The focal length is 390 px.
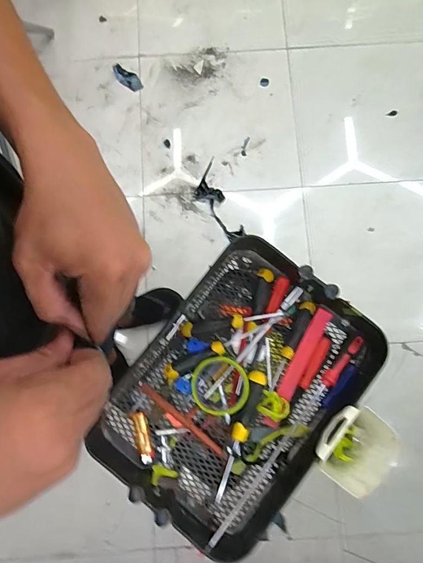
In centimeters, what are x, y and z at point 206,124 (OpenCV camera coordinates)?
(-1.8, -62.1, 152.0)

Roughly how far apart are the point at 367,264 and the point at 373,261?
0.03 metres

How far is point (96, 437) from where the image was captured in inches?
25.60

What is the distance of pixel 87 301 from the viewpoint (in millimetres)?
237

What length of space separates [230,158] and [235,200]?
0.558 feet

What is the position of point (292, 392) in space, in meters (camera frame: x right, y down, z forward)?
(0.135, 0.185, 0.643)

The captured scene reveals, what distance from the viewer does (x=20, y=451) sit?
18.9 cm

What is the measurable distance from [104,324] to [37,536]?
4.455 ft

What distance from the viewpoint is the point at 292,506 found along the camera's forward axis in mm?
1268

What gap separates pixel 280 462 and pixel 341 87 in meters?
1.45

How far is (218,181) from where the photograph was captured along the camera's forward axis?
1.47 m

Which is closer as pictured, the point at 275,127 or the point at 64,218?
the point at 64,218

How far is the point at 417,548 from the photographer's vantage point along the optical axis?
1.26 meters

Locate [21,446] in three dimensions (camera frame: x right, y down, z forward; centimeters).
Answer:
(-9.3, 8.1, 18.8)

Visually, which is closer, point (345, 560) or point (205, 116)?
point (345, 560)

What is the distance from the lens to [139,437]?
0.64m

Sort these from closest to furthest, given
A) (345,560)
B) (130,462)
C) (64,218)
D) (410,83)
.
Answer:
(64,218), (130,462), (345,560), (410,83)

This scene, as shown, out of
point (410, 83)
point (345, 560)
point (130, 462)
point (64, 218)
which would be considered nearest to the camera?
point (64, 218)

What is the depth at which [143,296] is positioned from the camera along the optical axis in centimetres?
137.4

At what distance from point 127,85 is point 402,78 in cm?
107.9

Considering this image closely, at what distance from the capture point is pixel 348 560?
4.064 feet

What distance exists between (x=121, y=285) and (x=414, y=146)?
5.373ft

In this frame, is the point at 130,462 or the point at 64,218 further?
the point at 130,462
